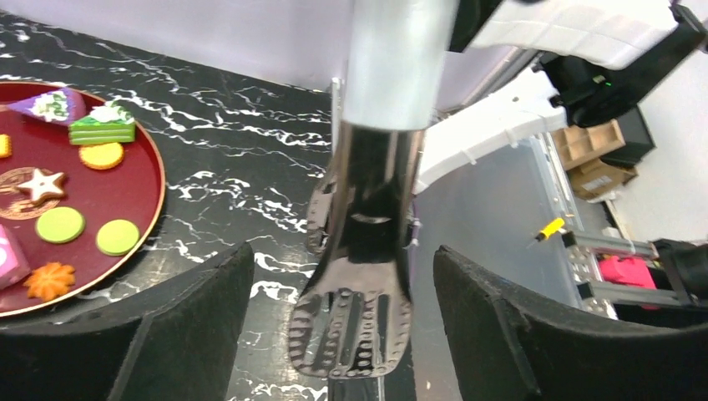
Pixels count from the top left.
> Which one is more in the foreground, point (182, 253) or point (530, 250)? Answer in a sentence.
It's point (182, 253).
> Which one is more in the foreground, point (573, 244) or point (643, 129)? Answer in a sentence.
It's point (573, 244).
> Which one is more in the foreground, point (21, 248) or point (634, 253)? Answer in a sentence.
It's point (21, 248).
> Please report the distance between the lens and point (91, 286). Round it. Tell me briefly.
Somewhere near 41 centimeters.
